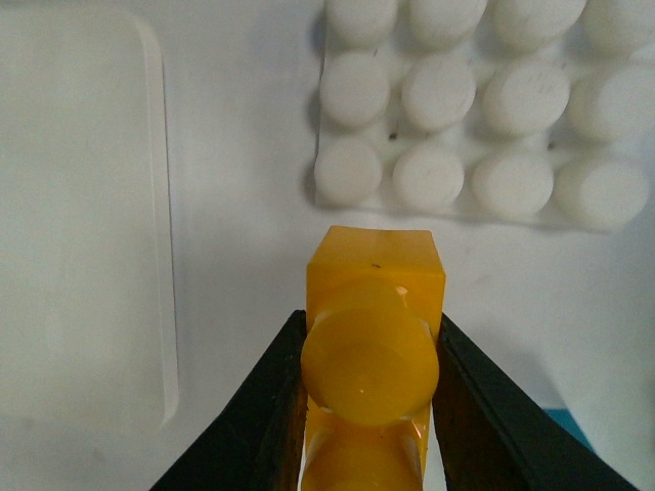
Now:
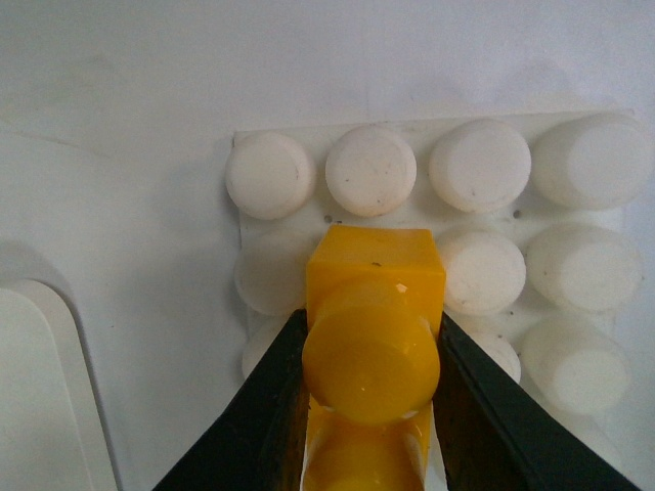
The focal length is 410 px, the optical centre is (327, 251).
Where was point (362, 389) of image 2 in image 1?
moved
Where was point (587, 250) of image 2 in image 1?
out of view
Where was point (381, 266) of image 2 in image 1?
moved
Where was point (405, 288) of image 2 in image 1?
moved
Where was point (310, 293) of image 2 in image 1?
on the gripper
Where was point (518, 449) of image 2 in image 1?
on the gripper
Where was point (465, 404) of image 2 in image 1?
on the gripper
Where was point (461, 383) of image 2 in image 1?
on the gripper
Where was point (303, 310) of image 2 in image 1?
on the gripper
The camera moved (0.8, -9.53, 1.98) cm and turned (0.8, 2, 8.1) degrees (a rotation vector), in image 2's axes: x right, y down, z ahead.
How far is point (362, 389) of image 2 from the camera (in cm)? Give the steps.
Match in image 1: it moved, so can't triangulate
Depth by eye ~ 7.5 cm
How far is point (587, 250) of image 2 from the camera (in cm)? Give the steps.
Match in image 1: out of view, so can't triangulate
Depth by eye ~ 11.1 cm
